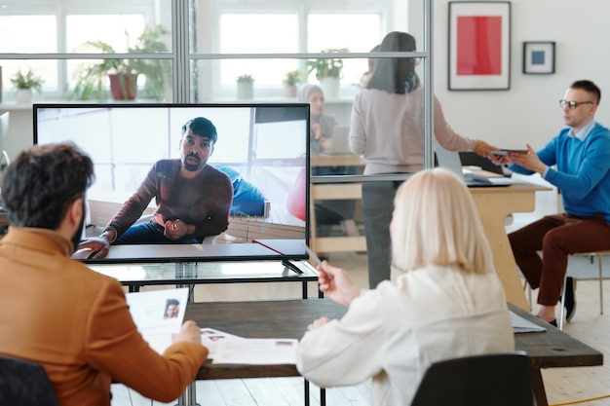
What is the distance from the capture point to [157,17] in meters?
3.27

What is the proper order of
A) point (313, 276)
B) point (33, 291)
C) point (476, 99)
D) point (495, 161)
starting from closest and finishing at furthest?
point (33, 291) < point (313, 276) < point (495, 161) < point (476, 99)

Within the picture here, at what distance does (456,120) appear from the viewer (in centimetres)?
766

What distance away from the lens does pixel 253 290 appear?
5164 mm

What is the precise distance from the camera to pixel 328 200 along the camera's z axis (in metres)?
3.73

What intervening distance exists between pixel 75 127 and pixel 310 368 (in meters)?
1.43

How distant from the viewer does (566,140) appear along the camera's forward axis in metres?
4.77

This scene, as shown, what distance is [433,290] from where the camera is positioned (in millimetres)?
1671

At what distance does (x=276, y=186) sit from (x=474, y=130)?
5109mm

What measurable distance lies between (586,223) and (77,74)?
2626 millimetres

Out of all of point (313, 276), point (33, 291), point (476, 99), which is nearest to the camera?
point (33, 291)

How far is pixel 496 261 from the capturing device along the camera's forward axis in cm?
466

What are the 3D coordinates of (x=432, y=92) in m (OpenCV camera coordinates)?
(0.48, -0.41, 3.33)

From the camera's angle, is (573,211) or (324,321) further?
(573,211)

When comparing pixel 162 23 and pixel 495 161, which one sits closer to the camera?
pixel 162 23

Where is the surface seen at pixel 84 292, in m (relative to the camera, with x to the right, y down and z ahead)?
(-0.39, 0.16, 1.59)

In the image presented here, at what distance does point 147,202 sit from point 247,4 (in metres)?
0.98

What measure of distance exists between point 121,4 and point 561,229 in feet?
8.08

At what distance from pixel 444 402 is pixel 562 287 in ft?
10.1

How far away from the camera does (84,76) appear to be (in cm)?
347

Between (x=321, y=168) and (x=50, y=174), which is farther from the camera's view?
(x=321, y=168)

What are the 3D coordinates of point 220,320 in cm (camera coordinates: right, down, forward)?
(-21, 30, 223)

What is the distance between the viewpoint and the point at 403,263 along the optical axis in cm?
171
